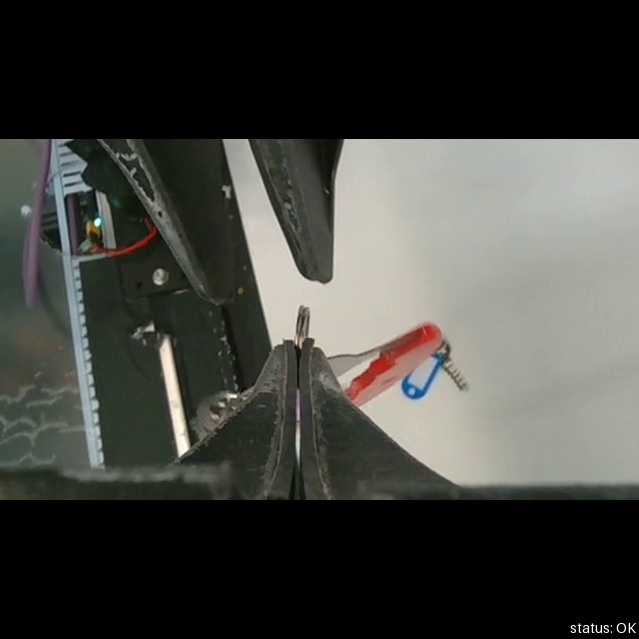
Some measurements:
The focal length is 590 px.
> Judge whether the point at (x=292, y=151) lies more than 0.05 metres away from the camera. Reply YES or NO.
YES
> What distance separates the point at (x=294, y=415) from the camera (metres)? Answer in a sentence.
From where the picture was taken, the point at (x=294, y=415) is about 0.097 metres away.
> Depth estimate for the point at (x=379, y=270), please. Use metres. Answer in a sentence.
The distance from the camera to the point at (x=379, y=270) is 0.543 metres.
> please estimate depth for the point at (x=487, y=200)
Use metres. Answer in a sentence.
From the viewpoint of this photo, the point at (x=487, y=200) is 0.571 metres away.
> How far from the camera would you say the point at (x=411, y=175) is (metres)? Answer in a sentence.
The range from the camera to the point at (x=411, y=175) is 0.575 metres.
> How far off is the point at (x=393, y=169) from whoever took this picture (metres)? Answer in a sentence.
The estimated depth of the point at (x=393, y=169) from the camera is 0.575 metres.
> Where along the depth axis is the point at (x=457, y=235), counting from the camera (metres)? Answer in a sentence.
The point at (x=457, y=235) has a depth from the camera of 0.559 metres.
